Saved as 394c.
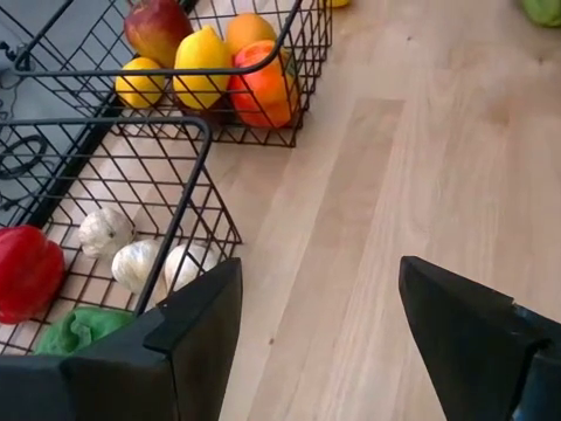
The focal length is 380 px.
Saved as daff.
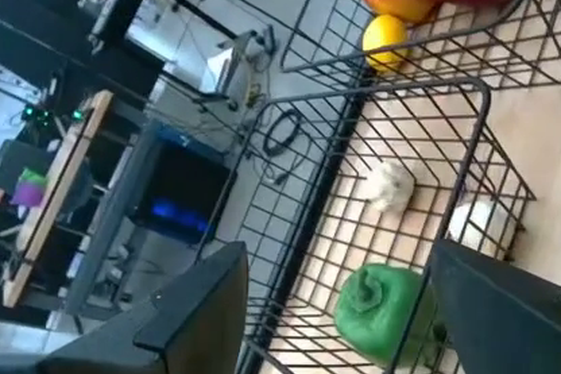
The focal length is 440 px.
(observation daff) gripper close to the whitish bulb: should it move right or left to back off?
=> Left
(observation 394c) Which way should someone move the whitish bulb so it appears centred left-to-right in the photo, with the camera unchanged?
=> Right
